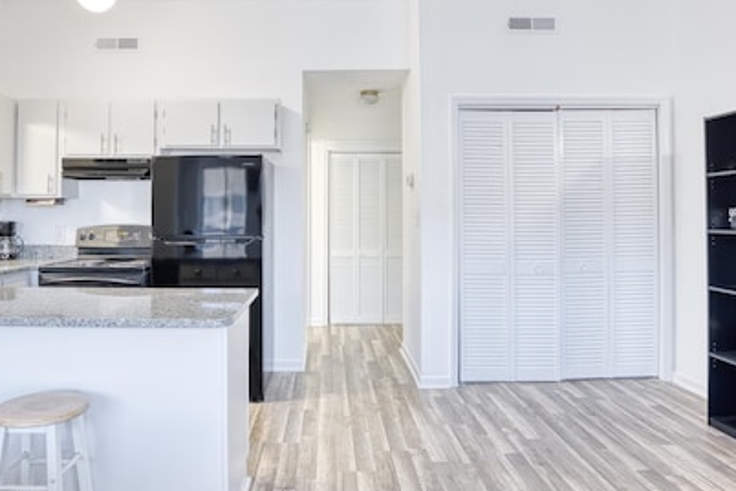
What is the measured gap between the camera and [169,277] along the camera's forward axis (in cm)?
377

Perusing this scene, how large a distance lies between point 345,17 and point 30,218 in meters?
3.23

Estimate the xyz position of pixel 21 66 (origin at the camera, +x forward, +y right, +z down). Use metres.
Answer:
(4.27, -3.01, -1.55)

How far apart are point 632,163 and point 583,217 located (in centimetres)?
56

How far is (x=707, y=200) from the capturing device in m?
3.40

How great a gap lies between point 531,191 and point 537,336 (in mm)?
1101

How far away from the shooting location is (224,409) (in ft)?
6.66

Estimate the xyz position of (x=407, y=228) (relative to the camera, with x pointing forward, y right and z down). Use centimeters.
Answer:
(473, 33, -17)

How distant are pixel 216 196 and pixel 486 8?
248cm

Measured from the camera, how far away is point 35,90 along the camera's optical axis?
4.28 meters

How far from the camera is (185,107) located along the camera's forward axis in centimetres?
405

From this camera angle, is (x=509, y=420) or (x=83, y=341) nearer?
(x=83, y=341)

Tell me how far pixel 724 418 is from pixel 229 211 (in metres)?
3.43

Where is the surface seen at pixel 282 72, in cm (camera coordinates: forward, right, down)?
(437, -74, -149)

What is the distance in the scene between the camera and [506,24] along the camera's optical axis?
399cm

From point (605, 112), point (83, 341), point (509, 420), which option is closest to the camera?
point (83, 341)

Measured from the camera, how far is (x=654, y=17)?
162 inches

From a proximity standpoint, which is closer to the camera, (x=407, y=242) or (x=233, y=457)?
(x=233, y=457)

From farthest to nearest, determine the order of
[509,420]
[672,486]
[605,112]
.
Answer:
[605,112], [509,420], [672,486]

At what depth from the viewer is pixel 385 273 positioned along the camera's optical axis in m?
6.23

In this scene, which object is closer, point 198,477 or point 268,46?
point 198,477

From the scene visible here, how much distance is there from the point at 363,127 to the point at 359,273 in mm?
1707

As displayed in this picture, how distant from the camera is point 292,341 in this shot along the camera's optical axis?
4465 mm
